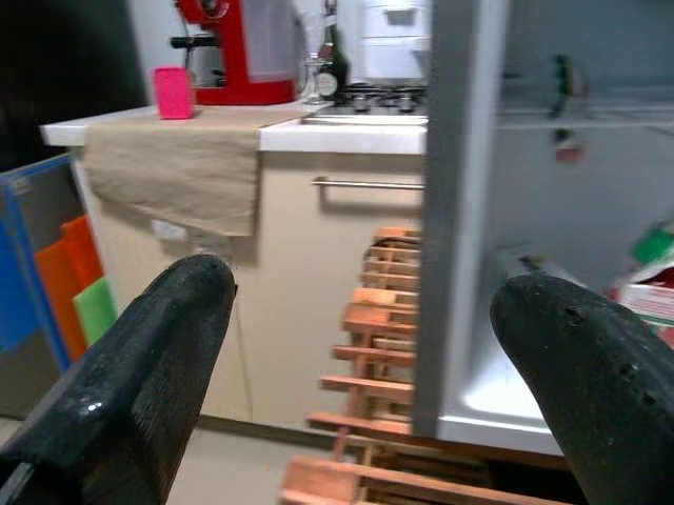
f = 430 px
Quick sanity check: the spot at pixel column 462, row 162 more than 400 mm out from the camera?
No

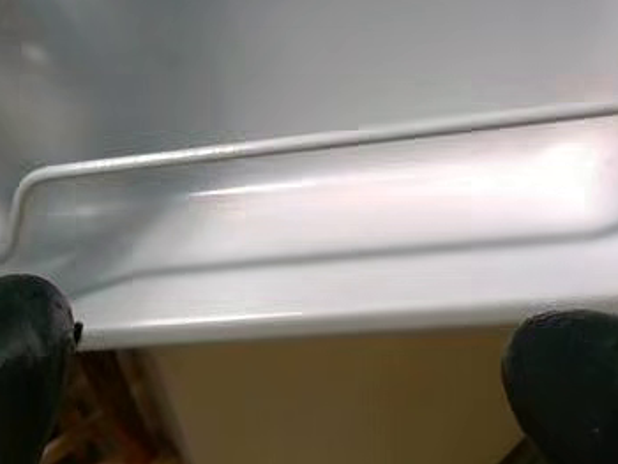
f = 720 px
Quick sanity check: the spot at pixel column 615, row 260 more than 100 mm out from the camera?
Yes

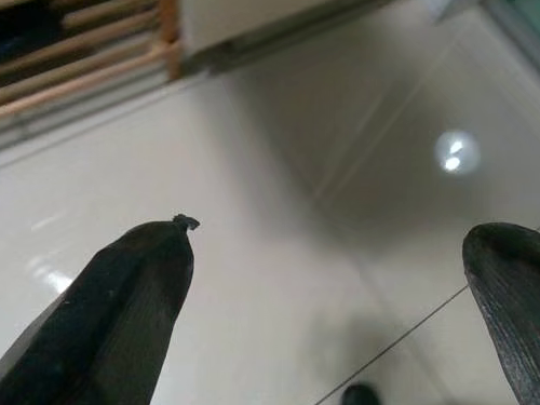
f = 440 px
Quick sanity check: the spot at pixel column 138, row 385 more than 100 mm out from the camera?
No

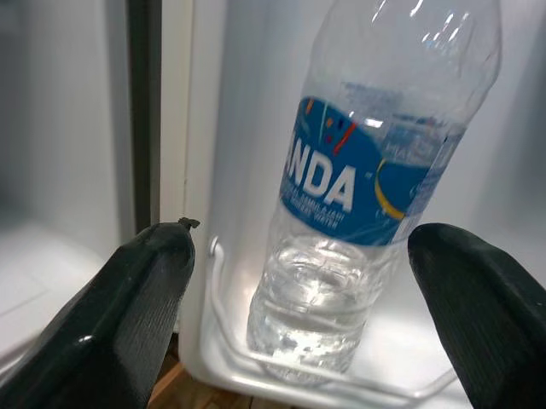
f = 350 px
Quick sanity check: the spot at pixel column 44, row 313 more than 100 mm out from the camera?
Yes

